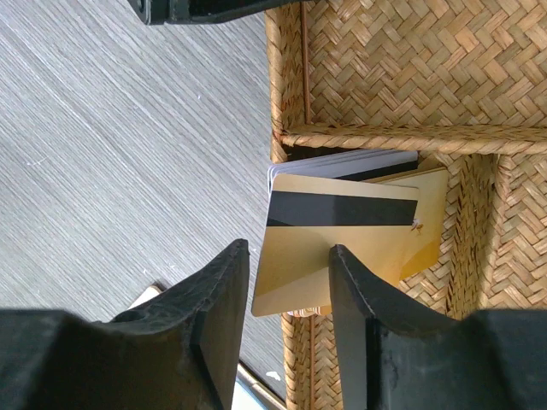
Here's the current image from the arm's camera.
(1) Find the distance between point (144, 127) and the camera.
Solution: Roughly 230 millimetres.
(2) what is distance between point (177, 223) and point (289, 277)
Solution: Roughly 127 millimetres.
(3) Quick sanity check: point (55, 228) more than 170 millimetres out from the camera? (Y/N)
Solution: Y.
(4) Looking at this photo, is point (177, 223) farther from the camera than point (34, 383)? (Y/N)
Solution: Y.
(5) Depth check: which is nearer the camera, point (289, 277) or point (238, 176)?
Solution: Point (289, 277).
